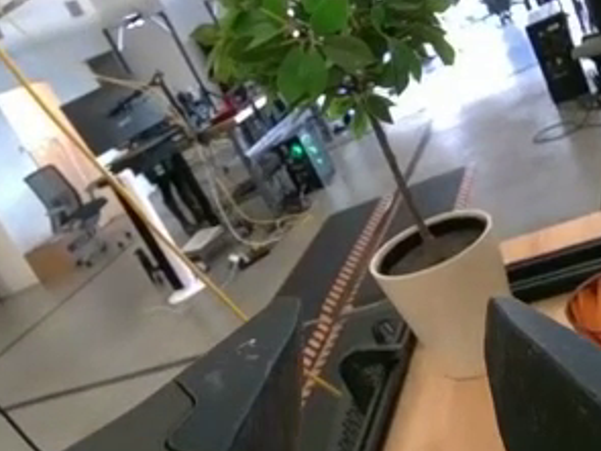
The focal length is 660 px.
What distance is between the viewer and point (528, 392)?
87 millimetres

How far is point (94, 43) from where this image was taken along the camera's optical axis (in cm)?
587.4

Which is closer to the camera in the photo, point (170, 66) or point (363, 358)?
point (363, 358)

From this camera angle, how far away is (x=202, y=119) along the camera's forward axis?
214.48 inches

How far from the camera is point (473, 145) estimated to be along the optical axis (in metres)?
4.331

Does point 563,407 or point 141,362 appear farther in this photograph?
point 141,362

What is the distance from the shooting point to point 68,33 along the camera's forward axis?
578.0 cm

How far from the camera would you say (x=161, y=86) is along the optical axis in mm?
5087

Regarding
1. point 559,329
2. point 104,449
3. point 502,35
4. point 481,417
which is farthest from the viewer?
point 502,35

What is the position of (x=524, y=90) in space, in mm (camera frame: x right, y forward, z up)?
(1715, 4946, 1026)

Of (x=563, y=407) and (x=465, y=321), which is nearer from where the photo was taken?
(x=563, y=407)

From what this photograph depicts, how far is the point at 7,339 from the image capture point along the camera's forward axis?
534.2 cm

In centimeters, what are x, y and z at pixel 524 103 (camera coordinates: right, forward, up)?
(162.5, 468.7, 88.4)

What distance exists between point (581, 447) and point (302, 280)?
356.0cm

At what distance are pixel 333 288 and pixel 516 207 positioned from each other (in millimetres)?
990

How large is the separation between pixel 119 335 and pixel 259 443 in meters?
4.512

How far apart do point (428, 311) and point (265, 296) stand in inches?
122.11

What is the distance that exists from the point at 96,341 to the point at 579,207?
3.172 m

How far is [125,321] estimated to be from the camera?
457.5 centimetres

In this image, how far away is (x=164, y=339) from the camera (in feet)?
12.789

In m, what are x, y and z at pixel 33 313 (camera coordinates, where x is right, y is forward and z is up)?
(-2.258, 5.715, -0.745)

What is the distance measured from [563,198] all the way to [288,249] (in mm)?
1826

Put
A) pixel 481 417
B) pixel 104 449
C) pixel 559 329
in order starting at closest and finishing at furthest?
pixel 104 449 → pixel 559 329 → pixel 481 417
